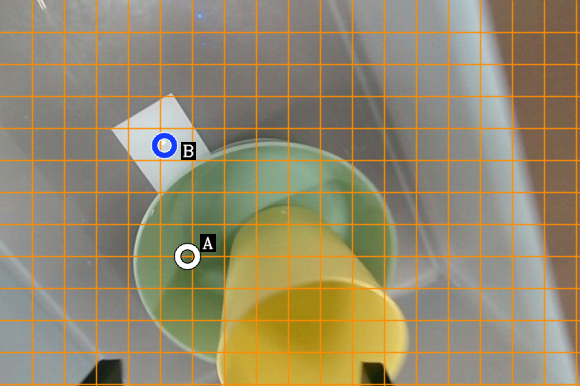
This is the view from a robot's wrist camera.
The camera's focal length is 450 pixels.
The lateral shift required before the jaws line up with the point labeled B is 4.4 centimeters to the left.
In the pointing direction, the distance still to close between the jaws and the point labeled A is 8.9 centimeters.
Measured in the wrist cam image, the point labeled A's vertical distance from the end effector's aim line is 2.5 centimeters up.
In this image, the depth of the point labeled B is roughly 22.8 centimeters.
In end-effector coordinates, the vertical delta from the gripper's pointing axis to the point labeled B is 8.5 centimeters up.
